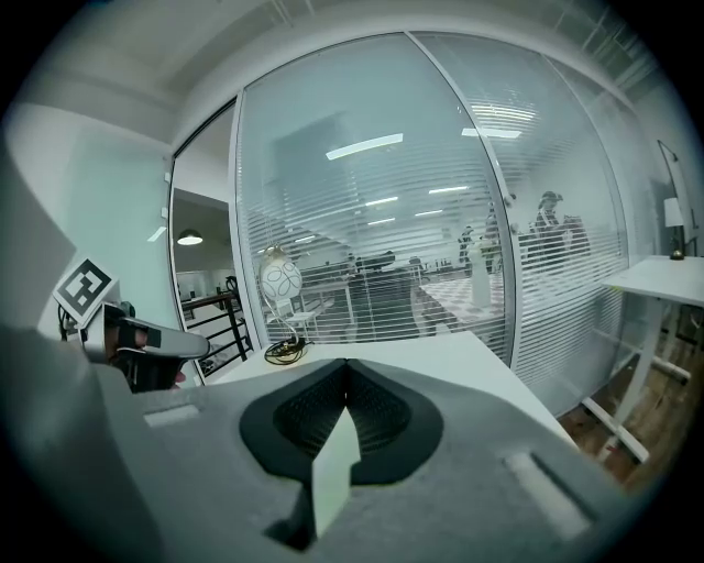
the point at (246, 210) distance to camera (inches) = 25.2
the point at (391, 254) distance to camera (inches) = 20.7
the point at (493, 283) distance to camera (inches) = 17.9
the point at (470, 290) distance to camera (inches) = 18.8
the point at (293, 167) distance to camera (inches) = 22.5
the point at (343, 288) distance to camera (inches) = 22.6
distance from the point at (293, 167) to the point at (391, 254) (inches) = 20.2
